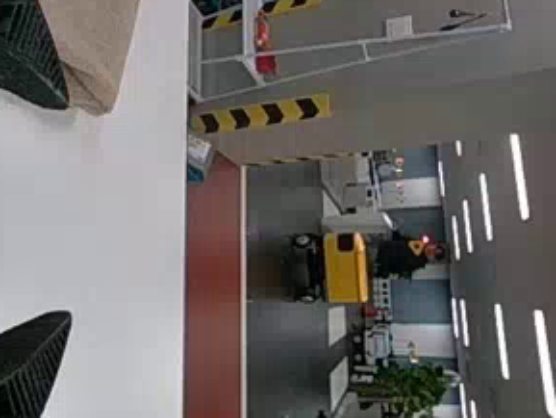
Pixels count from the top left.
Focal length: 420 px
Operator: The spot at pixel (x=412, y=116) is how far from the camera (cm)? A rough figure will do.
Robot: 236 centimetres.
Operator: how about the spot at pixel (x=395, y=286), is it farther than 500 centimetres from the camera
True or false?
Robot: true
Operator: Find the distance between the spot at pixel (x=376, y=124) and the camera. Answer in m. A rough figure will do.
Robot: I'd estimate 2.43 metres.
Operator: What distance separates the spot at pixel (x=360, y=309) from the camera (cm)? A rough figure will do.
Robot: The camera is 1029 centimetres from the spot at pixel (x=360, y=309).
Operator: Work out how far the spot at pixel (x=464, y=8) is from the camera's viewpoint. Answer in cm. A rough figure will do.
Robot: 209 centimetres from the camera.
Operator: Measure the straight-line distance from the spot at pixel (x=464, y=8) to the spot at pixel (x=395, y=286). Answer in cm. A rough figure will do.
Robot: roughly 1038 centimetres
